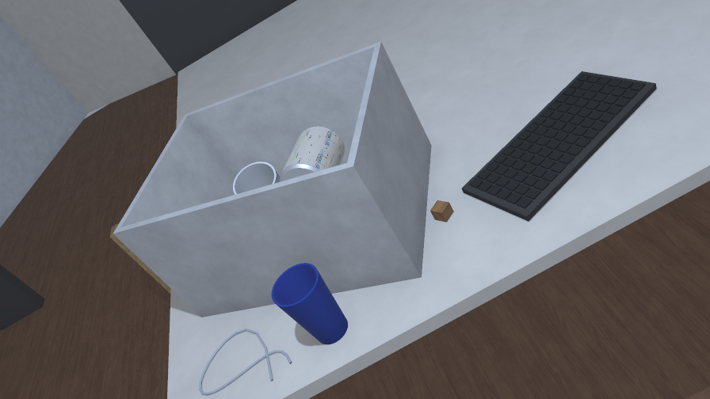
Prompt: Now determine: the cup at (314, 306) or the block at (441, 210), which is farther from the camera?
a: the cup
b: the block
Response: b

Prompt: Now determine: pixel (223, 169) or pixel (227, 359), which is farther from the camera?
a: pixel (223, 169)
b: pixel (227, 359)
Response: a

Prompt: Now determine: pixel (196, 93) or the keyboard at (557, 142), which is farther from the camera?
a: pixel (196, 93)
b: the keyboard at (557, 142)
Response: a

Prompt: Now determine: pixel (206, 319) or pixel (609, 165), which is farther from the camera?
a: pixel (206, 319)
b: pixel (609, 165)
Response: a

